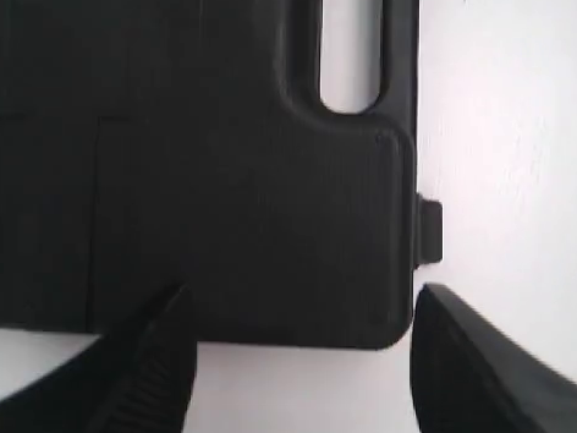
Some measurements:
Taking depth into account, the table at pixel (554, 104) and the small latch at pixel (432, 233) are 3.0 inches apart.
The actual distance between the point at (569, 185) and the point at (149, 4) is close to 7.2 inches.
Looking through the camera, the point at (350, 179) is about 8.2 inches away.
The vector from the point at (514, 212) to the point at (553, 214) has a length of 0.6 inches.
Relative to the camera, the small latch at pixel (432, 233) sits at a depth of 9.8 inches.
